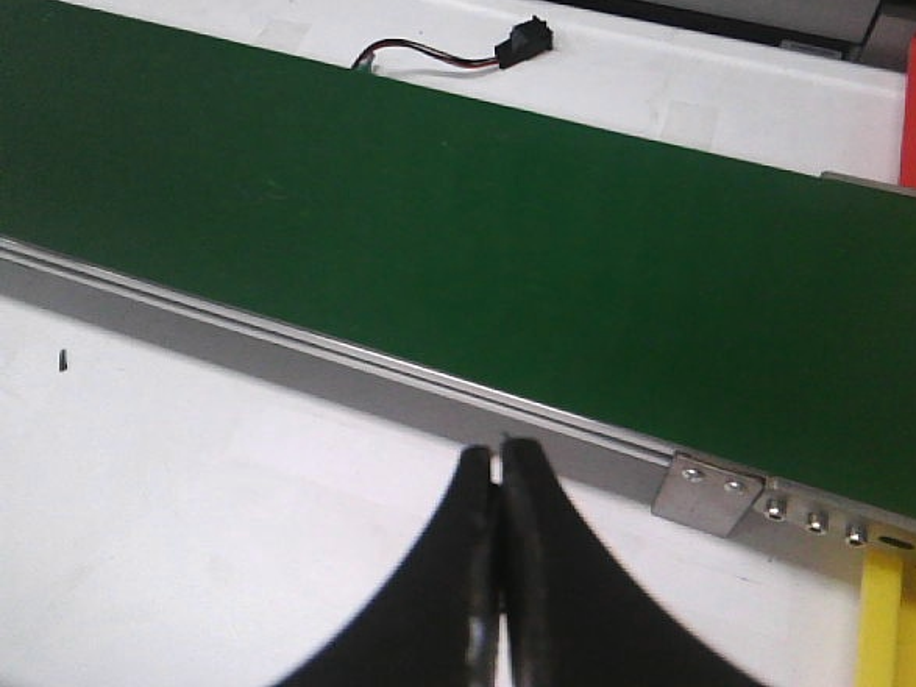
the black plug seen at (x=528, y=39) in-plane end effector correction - 16mm to the right / 50mm up
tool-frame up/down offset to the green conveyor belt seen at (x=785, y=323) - 51mm down
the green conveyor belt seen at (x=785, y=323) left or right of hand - Right
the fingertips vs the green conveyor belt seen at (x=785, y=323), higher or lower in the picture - Lower
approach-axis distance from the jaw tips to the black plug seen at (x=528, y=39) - 426mm
